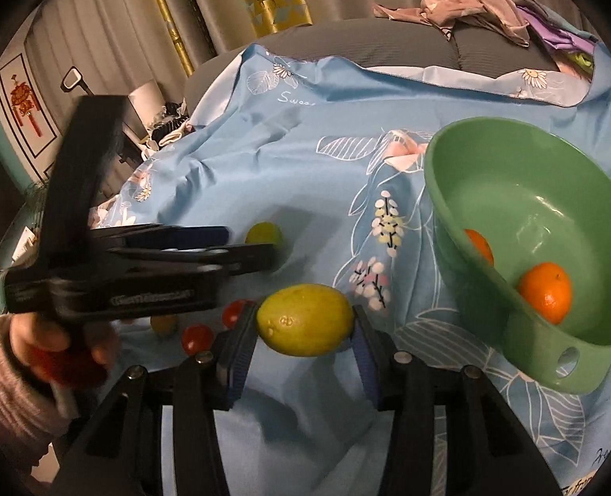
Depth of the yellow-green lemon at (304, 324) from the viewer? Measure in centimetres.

9.6

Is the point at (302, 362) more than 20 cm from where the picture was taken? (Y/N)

N.

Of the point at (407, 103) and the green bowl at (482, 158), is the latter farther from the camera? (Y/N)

N.

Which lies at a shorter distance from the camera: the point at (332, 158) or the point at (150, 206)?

point at (332, 158)

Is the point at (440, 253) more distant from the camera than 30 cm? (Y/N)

N.

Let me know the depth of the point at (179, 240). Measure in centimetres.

17.8

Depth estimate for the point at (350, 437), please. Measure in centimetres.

9.6

